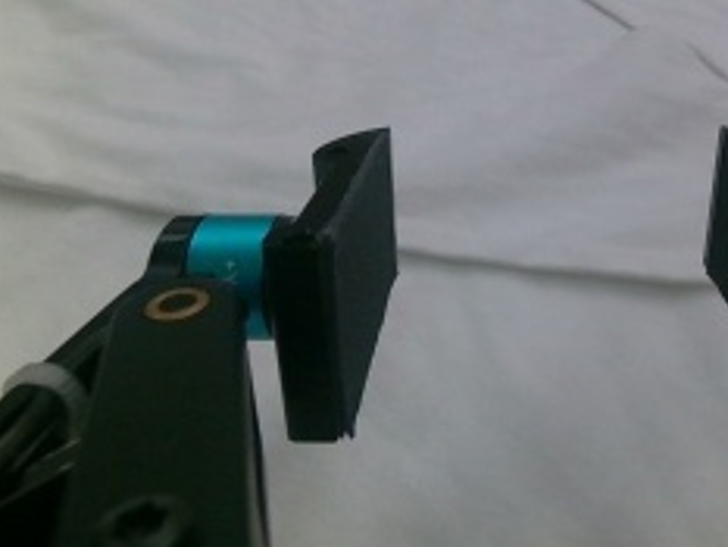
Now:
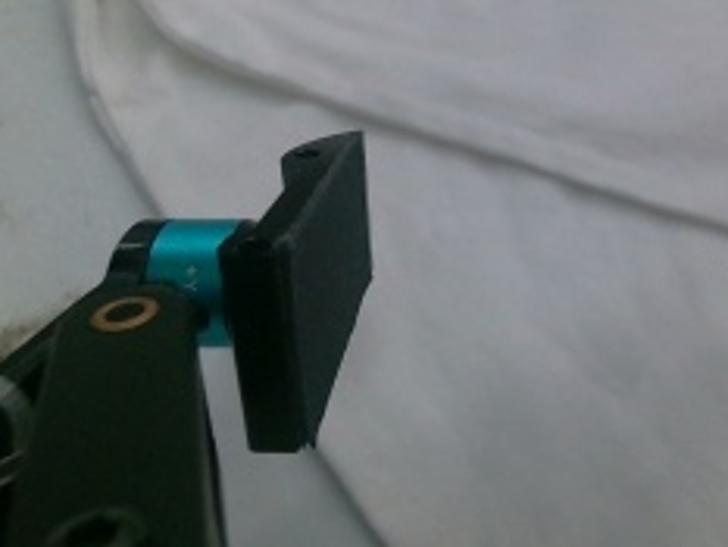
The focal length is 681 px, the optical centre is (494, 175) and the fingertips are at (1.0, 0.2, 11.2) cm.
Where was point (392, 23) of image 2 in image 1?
[183, 111]
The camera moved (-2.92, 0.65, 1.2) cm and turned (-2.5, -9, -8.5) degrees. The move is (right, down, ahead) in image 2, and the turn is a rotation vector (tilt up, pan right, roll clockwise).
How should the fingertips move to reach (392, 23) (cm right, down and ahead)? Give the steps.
Same point in image 1: (183, 111)
Lens distortion: small
Without the rotation = (183, 111) rotated by (2.5, 9, 8.5) degrees = (317, 50)
Shift in x = 317 − 392 = -75 px
Pixels from centre = 317 − 494 = -177 px
Depth = (focal length × move right − pixels from centre × move ahead) / shift = (681 × (-2.92) − (-177) × 1.2) / (-75) = (-1988.52 − (-212.4)) / (-75) = -1776.12 / (-75) = 23.7 cm
Right of the camera = (x − centre x) × depth / focal length = (392 − 494) × 23.7 / 681 = -3.5 cm
Down from the camera = (y − centre y) × depth / focal length = (23 − 175) × 23.7 / 681 = -5.3 cm
Offset = (right, down, depth) − fingertips = (-3.5, -5.3, 23.7) − (1.0, 0.2, 11.2) = (-4.5, -5.5, 12.5) cm
Between the fingers? no
